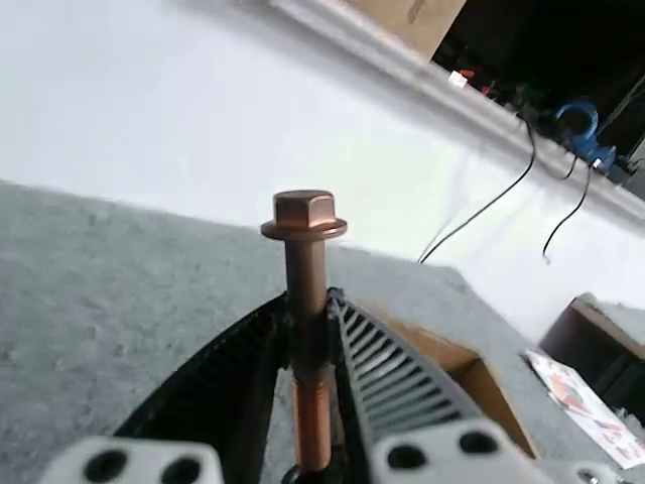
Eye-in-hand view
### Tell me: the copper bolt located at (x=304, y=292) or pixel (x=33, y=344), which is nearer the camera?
the copper bolt located at (x=304, y=292)

